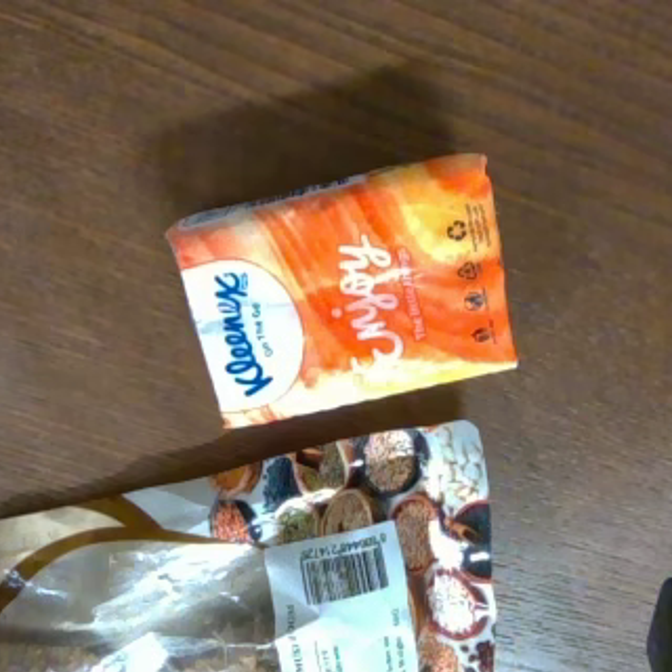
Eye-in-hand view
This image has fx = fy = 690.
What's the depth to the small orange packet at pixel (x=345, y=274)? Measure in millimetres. Roughly 158 millimetres from the viewpoint.
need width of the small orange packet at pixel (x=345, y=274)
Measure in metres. About 0.051 metres.
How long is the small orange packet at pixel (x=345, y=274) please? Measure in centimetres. 7.3 centimetres.
